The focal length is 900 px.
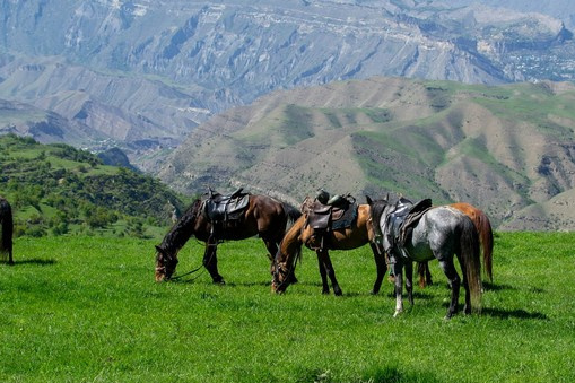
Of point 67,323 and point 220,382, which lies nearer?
point 220,382

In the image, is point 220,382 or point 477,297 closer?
point 220,382

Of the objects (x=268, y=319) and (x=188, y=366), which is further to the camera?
(x=268, y=319)

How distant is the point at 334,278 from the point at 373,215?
74.7 inches

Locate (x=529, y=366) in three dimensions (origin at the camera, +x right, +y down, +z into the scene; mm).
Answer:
(4209, 3050, 15408)

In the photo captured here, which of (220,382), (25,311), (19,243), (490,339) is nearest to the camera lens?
(220,382)

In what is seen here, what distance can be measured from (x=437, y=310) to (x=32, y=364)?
896cm

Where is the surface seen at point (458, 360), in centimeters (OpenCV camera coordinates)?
(302, 300, 1573)

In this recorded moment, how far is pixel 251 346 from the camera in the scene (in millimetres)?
17066

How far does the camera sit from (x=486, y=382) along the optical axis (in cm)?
1445

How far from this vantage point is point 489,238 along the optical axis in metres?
20.5

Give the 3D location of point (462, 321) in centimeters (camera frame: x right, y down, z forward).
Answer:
(369, 274, 1872)

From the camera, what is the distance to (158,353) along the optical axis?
652 inches

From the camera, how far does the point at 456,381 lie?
14.5 m

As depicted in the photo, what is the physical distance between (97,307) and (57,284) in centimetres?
283

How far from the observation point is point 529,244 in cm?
3040

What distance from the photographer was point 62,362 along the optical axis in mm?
15973

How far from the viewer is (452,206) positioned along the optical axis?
2082 centimetres

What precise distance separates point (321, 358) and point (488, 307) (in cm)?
605

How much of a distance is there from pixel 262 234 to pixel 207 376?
10.4 meters

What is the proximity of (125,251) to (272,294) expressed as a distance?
10087mm

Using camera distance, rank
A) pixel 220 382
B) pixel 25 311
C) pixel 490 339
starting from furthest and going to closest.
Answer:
1. pixel 25 311
2. pixel 490 339
3. pixel 220 382

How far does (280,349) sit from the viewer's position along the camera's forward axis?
16.7 meters
